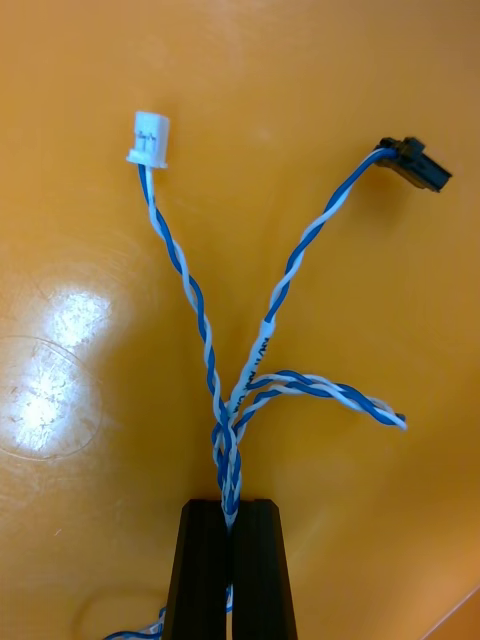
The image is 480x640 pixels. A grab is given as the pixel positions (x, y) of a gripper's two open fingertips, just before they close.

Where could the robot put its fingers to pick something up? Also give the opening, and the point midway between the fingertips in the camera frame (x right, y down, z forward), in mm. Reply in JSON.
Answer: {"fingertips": [[359, 451], [386, 62]], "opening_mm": 77, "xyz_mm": [27, -6, 77]}

